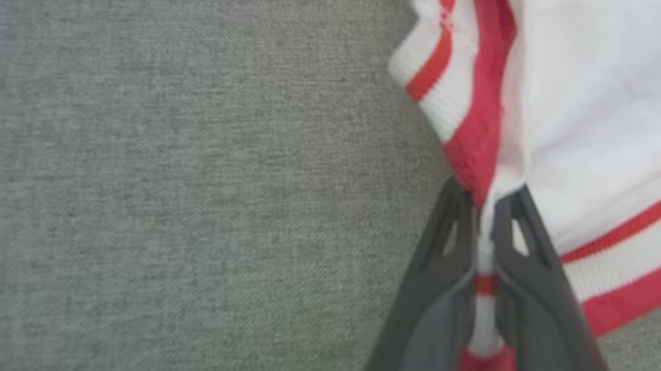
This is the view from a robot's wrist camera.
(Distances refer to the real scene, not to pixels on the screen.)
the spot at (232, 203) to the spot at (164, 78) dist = 0.040 m
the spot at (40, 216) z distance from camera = 0.143 m
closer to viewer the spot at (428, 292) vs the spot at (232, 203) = The spot at (428, 292)
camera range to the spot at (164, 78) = 0.152 m
